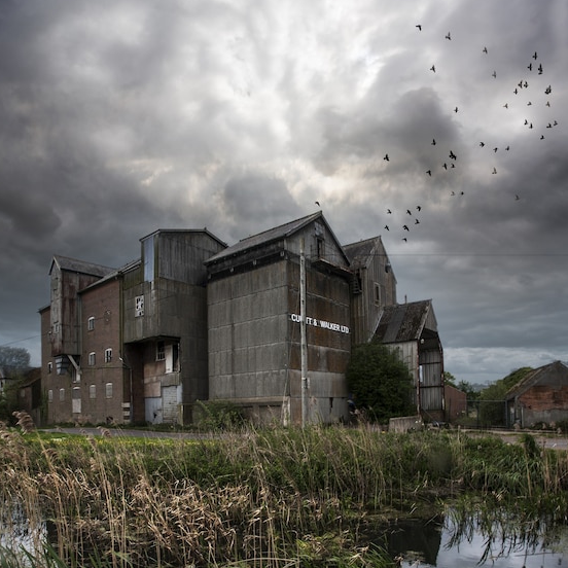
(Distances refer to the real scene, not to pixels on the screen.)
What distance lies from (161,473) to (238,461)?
1.81 meters

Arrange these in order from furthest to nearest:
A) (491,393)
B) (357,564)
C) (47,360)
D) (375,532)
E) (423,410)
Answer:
(47,360)
(491,393)
(423,410)
(375,532)
(357,564)

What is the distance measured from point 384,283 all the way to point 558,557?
1281 inches

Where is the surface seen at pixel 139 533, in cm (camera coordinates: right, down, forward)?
(-228, 393, 826)

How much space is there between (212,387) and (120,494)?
24.9m

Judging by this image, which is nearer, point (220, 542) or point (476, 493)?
point (220, 542)

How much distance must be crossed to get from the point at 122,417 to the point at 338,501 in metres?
31.7

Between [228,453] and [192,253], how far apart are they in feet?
88.8

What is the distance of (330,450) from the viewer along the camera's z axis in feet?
37.2

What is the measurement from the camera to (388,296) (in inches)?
1589

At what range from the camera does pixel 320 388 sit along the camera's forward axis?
3247 centimetres

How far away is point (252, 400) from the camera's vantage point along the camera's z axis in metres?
31.4

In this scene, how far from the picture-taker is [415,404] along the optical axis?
33.8m

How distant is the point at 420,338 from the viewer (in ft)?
116

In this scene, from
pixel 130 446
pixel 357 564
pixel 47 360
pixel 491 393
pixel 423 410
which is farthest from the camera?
pixel 47 360

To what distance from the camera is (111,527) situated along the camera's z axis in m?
6.69

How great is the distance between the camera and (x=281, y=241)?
32.0 m

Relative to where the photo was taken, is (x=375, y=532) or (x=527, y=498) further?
(x=527, y=498)

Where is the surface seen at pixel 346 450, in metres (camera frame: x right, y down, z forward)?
(1.39, 3.70, 11.81)

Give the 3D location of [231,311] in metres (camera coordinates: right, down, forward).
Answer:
(-3.40, 1.76, 34.14)

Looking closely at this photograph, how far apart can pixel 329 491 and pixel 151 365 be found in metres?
29.4

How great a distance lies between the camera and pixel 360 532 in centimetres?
896

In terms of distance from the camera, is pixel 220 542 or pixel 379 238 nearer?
pixel 220 542
